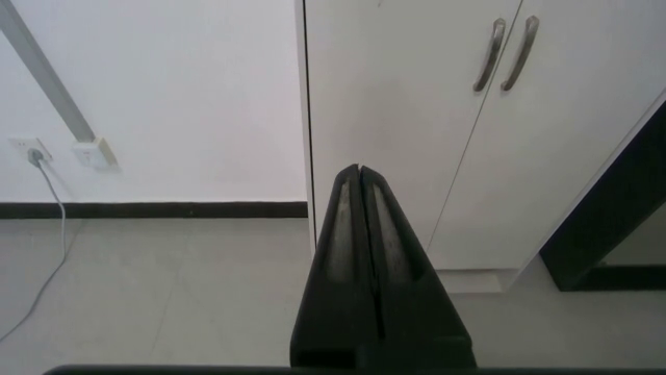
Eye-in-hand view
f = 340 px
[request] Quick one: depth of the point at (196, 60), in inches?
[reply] Maybe 28.3 in.
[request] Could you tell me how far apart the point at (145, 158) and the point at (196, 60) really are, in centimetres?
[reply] It's about 33.8 cm.
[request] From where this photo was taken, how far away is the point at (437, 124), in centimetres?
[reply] About 50.3 cm.
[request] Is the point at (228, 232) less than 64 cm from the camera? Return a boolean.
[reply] false
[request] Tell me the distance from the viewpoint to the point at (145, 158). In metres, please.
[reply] Close to 0.909 m.
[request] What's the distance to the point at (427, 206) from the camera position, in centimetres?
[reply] Maybe 64.8 cm.
